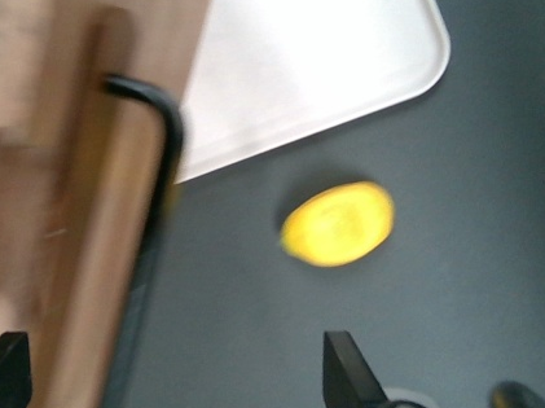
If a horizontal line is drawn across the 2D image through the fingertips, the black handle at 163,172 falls above it.
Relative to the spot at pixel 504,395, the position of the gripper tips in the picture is higher.
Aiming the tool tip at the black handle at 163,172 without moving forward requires 3 millimeters left and 50 millimeters up.
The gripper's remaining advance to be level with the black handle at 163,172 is 18 millimeters.
